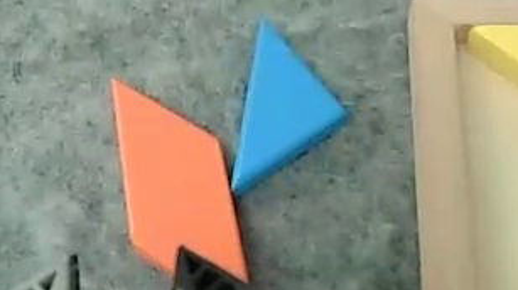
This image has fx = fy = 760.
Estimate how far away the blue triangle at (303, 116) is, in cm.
18.6
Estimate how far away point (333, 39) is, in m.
0.203
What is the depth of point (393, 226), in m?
0.179
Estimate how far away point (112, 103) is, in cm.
20.4
